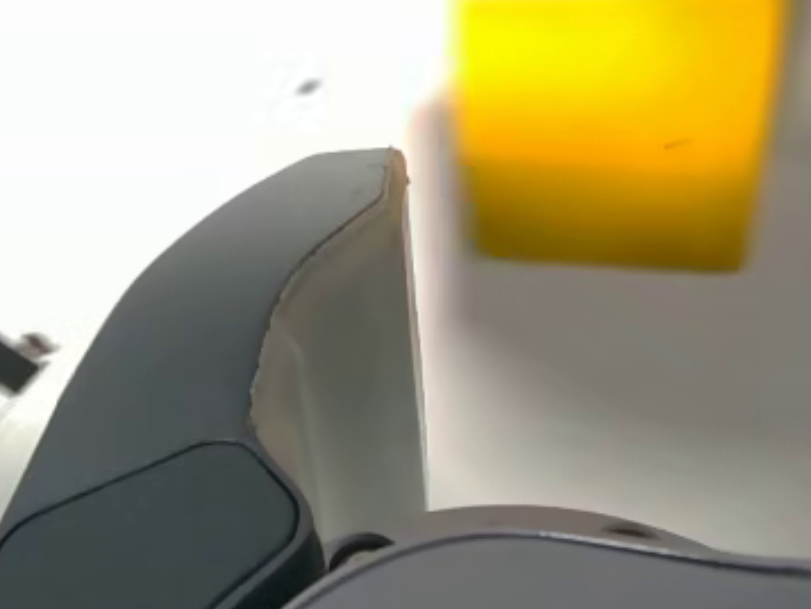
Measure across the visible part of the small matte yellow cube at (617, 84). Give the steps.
True size ~ 3.8 cm
Endpoints: (457, 80), (773, 88)
Size in the image = sqrt((773 - 457)**2 + (88 - 80)**2) = 316 px
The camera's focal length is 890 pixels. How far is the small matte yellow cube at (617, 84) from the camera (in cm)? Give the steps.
Distance = focal length * true size / size in the image = 890 * 3.8 / 316 = 10.7 cm
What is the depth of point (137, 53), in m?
0.170
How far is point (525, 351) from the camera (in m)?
0.189
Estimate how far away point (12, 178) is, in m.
0.196
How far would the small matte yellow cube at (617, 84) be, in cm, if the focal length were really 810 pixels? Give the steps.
Distance = focal length * true size / size in the image = 810 * 3.8 / 316 = 9.7 cm
